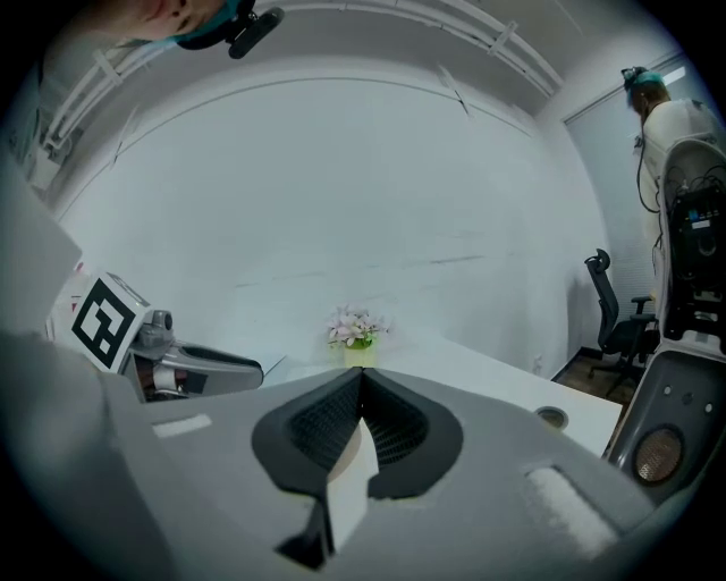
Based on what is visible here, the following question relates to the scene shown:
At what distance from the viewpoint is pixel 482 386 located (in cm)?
30.1

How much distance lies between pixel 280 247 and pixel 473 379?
67.6 cm

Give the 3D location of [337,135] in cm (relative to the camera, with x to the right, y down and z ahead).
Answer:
(-10.5, -62.6, 56.4)

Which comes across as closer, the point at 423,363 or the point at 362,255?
the point at 423,363

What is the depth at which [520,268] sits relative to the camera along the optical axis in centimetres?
70.8

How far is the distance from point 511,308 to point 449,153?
808mm

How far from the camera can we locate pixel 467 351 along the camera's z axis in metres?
0.477

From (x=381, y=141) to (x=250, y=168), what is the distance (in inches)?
21.42

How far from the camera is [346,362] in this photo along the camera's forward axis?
48.7cm

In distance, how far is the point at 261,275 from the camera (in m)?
0.531

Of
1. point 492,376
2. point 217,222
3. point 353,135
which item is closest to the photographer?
point 492,376

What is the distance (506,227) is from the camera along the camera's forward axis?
2.274 feet

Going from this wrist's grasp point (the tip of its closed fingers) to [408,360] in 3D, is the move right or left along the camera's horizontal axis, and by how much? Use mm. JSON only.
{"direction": "right", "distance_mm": 150}

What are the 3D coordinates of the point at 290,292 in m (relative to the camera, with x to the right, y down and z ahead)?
(-0.241, 0.014, 0.547)

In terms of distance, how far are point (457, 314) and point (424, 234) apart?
34.8 cm

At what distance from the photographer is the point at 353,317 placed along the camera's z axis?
0.465 m

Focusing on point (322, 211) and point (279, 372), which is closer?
point (279, 372)

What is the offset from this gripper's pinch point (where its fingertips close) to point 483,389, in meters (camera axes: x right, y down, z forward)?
(0.264, 0.164, 0.184)

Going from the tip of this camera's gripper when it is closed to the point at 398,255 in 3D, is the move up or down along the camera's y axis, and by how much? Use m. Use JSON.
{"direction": "up", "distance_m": 0.169}

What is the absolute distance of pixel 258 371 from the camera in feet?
0.501

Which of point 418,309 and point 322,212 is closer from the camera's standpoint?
point 322,212

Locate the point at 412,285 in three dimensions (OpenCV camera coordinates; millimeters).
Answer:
(179, -10, 611)

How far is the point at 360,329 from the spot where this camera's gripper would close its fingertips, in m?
0.349

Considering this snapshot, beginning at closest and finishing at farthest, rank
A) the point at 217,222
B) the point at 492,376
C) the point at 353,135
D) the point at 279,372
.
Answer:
the point at 492,376 < the point at 279,372 < the point at 217,222 < the point at 353,135

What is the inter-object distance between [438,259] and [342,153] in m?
0.561

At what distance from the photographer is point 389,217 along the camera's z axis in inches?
23.59

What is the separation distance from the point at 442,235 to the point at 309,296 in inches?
21.95
